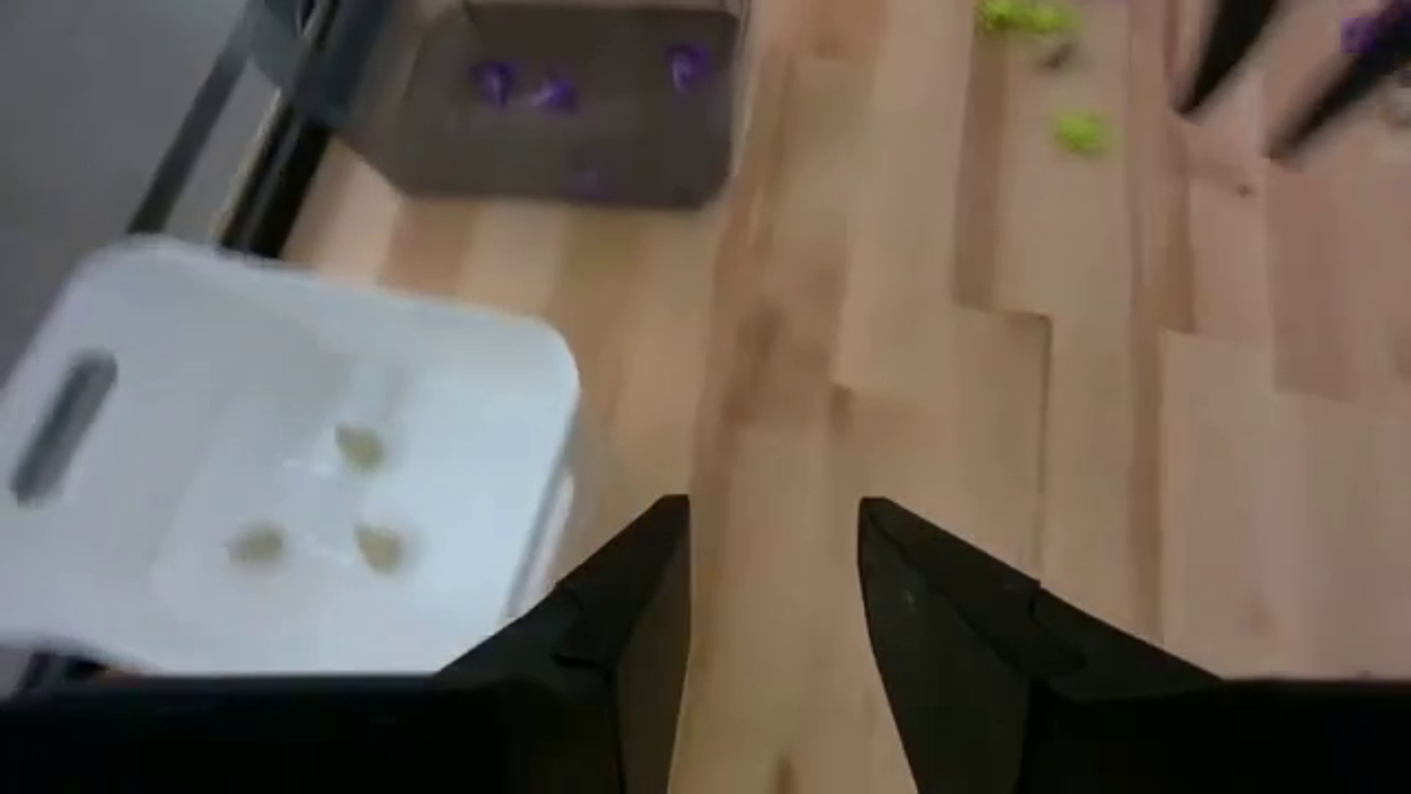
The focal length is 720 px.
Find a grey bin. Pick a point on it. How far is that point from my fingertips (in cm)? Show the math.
Where the fingertips would meet: pixel (778, 528), depth: about 11.0 cm
Grey bin: pixel (576, 140), depth: about 29.3 cm
Ahead = object depth - fingertip depth = 29.3 - 11.0 = 18.3 cm
Right of the fingertips: about -6.6 cm
Down from the fingertips: about -12.7 cm
Total distance = sqrt(ahead^2 + right^2 + down^2) = sqrt(18.3^2 + (-6.6)^2 + (-12.7)^2) = 23.2 cm
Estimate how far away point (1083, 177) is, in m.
0.320
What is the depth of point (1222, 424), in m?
0.279
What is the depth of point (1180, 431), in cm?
28.0
